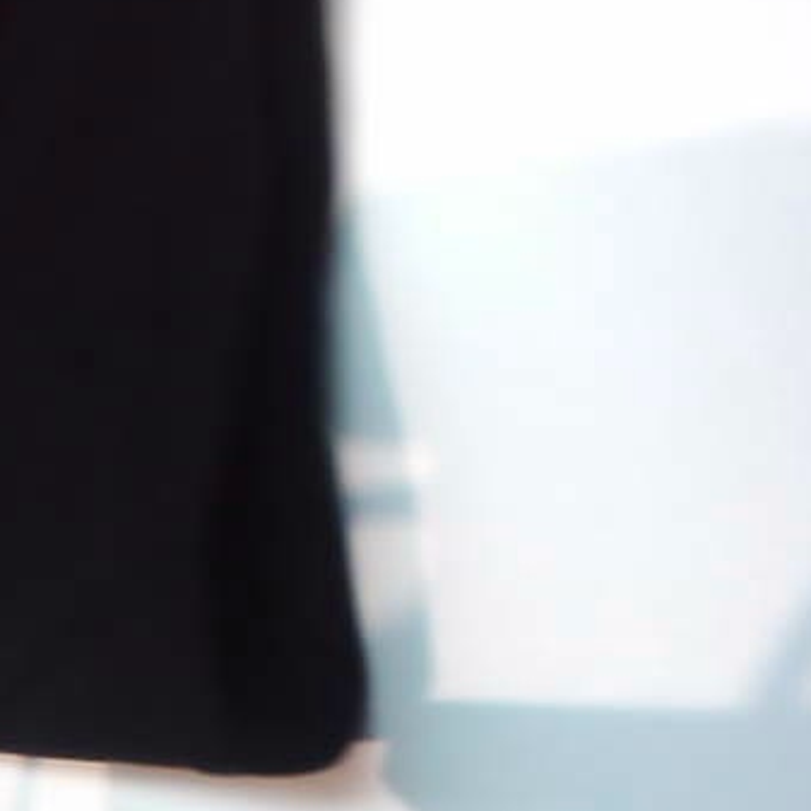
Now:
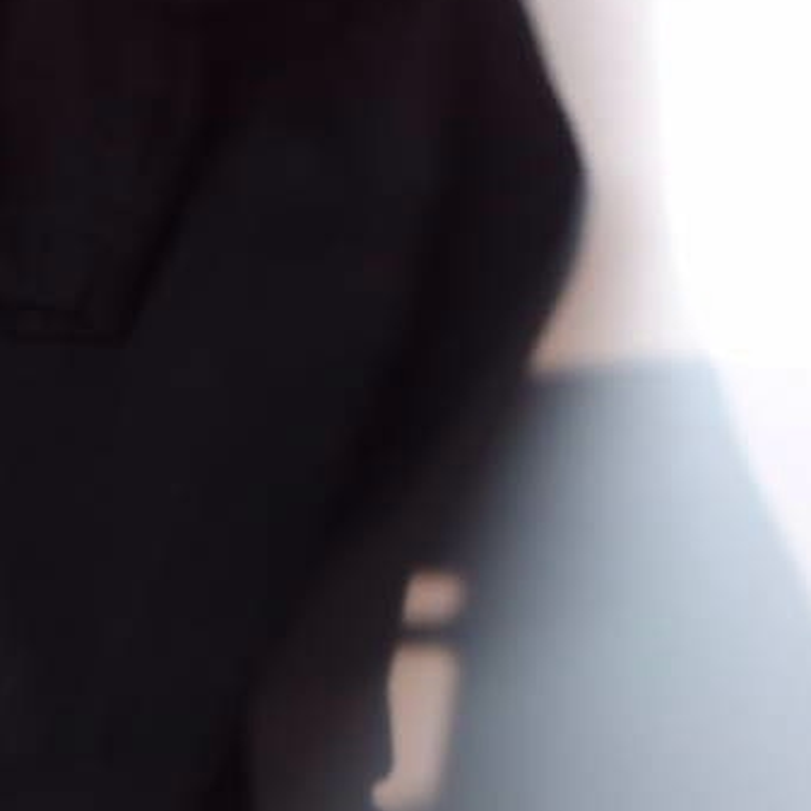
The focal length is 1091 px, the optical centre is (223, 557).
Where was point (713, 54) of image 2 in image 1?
out of view
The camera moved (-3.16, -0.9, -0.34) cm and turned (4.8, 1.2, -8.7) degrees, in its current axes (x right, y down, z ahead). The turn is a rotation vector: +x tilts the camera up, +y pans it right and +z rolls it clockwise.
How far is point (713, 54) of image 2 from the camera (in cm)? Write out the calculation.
In image 1: out of view, so can't triangulate
Depth ≈ 12.6 cm
